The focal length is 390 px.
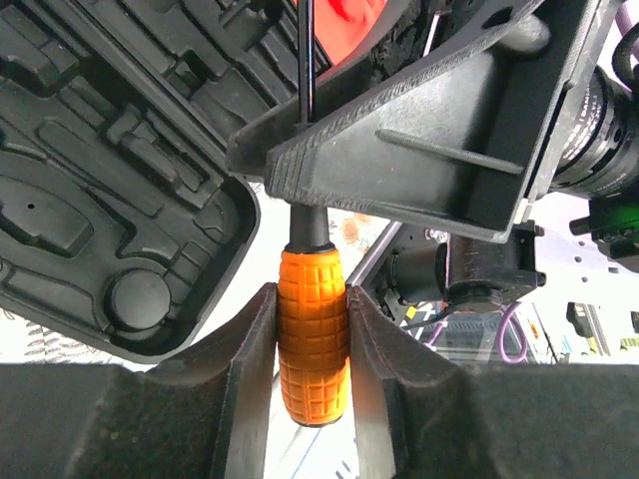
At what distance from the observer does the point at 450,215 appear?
135mm

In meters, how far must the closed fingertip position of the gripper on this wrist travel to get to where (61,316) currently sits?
0.135

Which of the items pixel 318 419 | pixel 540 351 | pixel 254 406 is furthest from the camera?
pixel 540 351

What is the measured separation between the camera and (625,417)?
31 mm

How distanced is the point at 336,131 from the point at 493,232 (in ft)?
0.202

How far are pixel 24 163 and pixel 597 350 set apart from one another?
1.416 metres

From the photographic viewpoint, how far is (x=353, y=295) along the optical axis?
13.0cm

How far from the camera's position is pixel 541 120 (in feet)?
0.391

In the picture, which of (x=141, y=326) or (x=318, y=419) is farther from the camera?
(x=141, y=326)

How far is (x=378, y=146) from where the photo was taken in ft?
0.376

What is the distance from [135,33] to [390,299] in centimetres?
32.9

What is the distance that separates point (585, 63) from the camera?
127 millimetres

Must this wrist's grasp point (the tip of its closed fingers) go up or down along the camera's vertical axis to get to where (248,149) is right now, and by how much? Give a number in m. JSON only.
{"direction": "up", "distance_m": 0.052}

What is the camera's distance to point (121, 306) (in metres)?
0.224

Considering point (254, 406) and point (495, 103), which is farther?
point (495, 103)

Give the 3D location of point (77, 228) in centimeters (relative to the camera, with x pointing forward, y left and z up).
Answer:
(21.2, 13.5, 0.9)

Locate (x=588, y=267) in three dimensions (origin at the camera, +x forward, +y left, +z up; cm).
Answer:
(33.2, -23.0, -2.0)

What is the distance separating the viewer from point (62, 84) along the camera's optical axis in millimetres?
226

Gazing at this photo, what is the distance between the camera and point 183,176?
0.865ft

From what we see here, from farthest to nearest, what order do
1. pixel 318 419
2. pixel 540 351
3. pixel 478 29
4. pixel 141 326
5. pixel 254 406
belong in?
pixel 540 351 → pixel 141 326 → pixel 318 419 → pixel 478 29 → pixel 254 406

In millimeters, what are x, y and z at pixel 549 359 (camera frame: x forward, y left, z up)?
(836, -496, -250)

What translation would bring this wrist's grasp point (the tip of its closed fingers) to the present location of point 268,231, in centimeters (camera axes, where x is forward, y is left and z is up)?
(18.6, 4.3, 3.1)

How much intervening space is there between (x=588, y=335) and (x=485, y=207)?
125.7 cm

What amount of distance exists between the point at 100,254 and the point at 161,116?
9.5 centimetres

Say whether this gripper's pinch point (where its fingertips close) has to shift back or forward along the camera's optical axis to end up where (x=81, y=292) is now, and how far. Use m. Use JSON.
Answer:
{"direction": "forward", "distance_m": 0.054}

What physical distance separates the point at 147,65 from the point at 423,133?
8.06 inches

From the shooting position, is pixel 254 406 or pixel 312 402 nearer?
pixel 254 406
